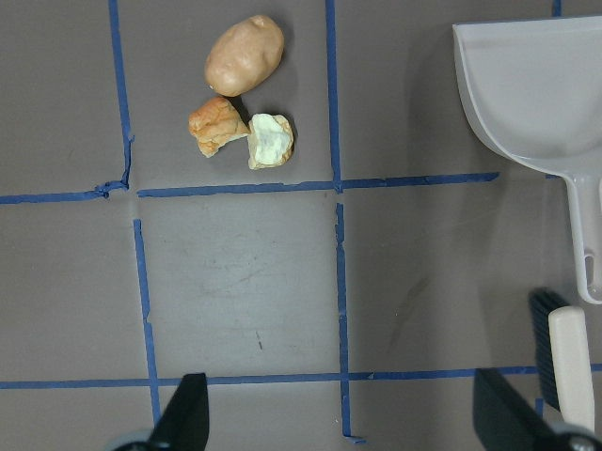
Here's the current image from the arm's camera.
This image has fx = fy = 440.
Ignore everything else; how wide is the orange-brown crusty chunk seen at (216, 124) in cm? A rough figure will do. Reply in plain English.
The orange-brown crusty chunk seen at (216, 124) is approximately 5 cm in width.

Distance of the orange-brown crusty chunk seen at (216, 124) relative to the brush handle seen at (567, 319) in cm? A rough figure will do. Reply in plain English.
The distance separating the brush handle seen at (567, 319) and the orange-brown crusty chunk seen at (216, 124) is roughly 42 cm.

